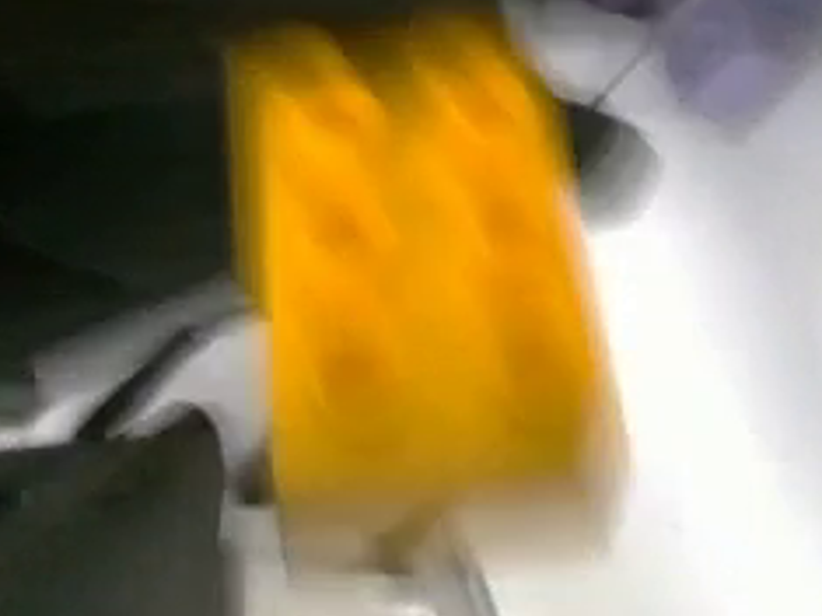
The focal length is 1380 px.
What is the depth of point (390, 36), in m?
0.14
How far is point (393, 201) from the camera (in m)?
0.14
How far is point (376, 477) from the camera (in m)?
0.12
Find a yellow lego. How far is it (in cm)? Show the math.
Pixel: (407, 225)
Edges: (256, 293), (578, 245)
Span in pixels = sqrt((578 - 256)^2 + (293 - 245)^2) = 326 px
Physical span ≈ 3.1 cm
Depth = focal length * physical span / span in pixels = 1380 * 3.1 / 326 = 13.1 cm
